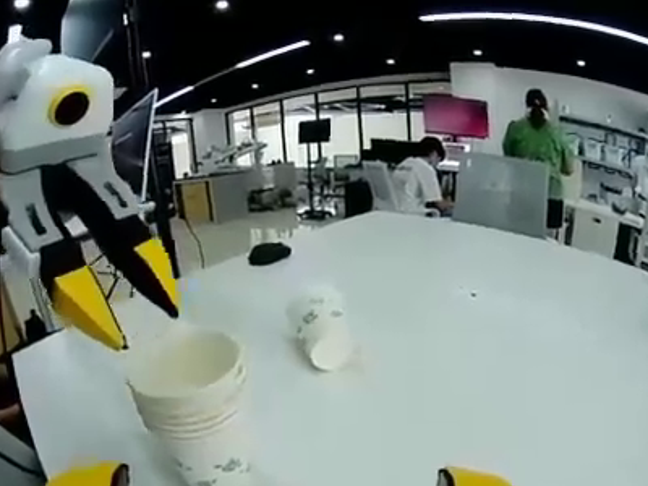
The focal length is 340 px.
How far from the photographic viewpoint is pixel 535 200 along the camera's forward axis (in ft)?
4.300

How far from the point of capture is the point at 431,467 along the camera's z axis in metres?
0.219

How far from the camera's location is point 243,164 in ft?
18.001

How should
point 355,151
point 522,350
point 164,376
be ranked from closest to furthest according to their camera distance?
1. point 164,376
2. point 522,350
3. point 355,151

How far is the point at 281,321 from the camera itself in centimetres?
46.3

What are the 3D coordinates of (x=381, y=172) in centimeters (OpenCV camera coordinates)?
(41.3, -50.9, 238.9)

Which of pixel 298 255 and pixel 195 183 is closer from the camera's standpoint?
pixel 298 255

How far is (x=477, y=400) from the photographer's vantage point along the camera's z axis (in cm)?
29.2

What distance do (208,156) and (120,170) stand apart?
4.905m

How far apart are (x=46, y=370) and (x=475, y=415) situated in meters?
0.534

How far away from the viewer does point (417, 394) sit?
30.9cm

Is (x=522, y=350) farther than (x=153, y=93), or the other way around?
(x=153, y=93)

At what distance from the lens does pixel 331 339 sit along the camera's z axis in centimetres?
35.2

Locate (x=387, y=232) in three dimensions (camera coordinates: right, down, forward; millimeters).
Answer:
(182, -33, 963)

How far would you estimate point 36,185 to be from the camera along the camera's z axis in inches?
5.96

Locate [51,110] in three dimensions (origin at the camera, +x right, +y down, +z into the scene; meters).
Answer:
(-0.144, -0.083, 0.135)

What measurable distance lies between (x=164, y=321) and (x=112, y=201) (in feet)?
1.115

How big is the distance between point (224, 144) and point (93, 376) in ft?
18.874

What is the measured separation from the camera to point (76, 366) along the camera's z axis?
343mm

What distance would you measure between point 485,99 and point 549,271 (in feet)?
15.289

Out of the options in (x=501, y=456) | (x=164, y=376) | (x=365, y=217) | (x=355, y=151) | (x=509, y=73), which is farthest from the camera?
(x=355, y=151)

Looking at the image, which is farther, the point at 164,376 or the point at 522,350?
the point at 522,350

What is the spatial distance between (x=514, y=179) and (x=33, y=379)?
1.727 metres
